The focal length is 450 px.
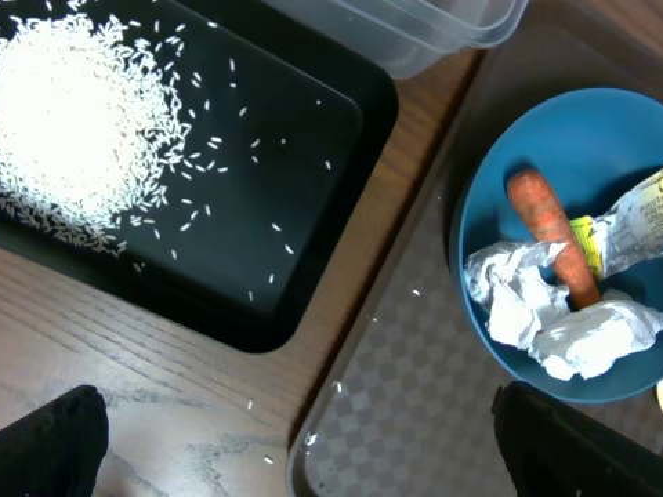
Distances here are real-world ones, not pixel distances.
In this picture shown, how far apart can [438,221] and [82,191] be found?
0.785 feet

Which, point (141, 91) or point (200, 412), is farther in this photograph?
point (200, 412)

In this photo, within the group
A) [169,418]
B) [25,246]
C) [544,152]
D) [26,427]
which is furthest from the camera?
[544,152]

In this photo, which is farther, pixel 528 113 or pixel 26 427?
pixel 528 113

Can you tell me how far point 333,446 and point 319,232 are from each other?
5.94 inches

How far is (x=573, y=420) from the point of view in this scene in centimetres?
7.7

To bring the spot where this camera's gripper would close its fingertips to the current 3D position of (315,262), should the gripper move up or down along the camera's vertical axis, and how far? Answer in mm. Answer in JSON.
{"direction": "up", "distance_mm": 25}

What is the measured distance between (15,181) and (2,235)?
0.111 feet

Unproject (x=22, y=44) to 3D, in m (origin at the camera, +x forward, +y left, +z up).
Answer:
(0.256, 0.187, 0.124)

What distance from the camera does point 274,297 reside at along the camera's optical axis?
0.985 feet

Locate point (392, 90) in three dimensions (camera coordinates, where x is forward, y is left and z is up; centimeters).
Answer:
(27.2, -3.6, 9.5)

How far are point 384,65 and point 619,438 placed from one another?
0.273 m

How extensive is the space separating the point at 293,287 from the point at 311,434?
10.3 cm

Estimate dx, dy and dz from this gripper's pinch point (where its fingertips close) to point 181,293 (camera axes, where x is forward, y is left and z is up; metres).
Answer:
(0.191, 0.090, 0.005)

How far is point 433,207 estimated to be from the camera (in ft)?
1.068

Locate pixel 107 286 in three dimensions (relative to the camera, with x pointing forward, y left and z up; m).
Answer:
(0.258, 0.135, -0.023)

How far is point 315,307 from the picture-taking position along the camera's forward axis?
1.009 ft

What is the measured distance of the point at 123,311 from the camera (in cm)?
27.9

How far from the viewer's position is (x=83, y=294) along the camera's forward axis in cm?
27.3

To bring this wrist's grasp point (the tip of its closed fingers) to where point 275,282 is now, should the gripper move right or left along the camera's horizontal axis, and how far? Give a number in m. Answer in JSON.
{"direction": "left", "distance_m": 0.030}

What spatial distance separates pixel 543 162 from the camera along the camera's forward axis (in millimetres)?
334

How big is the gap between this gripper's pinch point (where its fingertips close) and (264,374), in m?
0.217

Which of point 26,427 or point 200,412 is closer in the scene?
point 26,427

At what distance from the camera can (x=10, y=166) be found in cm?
25.7

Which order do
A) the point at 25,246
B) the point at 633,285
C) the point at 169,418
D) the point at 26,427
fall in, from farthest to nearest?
the point at 633,285
the point at 169,418
the point at 25,246
the point at 26,427

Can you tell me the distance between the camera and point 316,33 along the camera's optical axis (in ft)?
0.894

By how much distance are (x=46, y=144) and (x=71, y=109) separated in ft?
0.086
